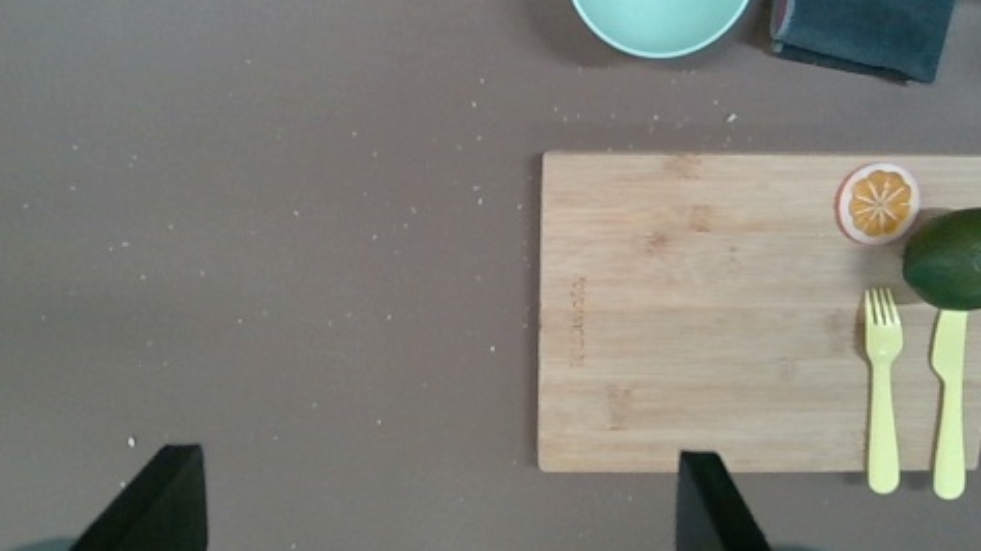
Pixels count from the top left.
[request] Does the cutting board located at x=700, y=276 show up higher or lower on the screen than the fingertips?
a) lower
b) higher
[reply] b)
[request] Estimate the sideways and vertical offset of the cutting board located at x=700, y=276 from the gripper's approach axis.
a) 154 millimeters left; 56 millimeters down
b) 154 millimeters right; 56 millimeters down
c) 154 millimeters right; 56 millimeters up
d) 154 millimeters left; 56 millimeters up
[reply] b)
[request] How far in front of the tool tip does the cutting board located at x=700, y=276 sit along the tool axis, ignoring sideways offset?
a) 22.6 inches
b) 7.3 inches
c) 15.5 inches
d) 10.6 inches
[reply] c)
